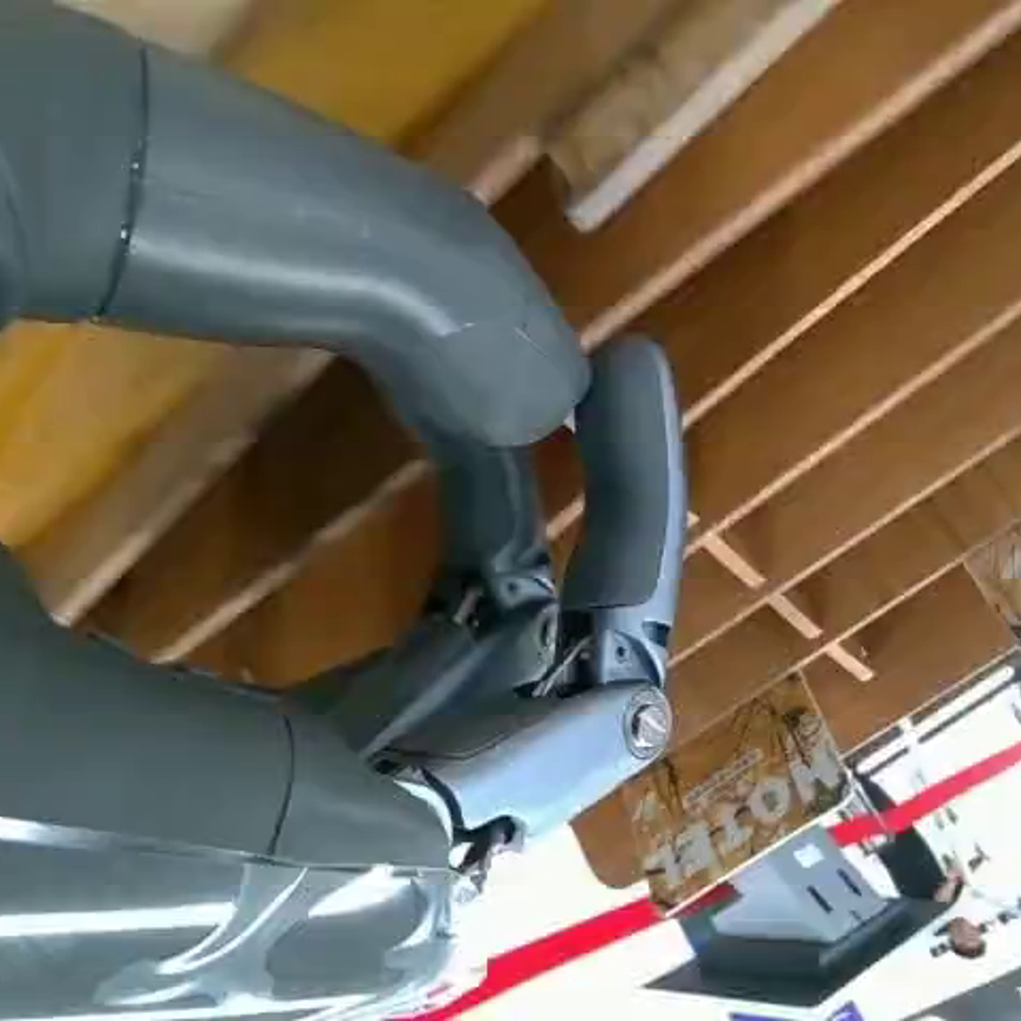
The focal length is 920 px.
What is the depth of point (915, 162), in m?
0.160
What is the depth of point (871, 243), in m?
0.161
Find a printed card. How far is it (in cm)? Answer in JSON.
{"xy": [722, 794], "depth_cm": 21.7}
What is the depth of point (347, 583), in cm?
19.2
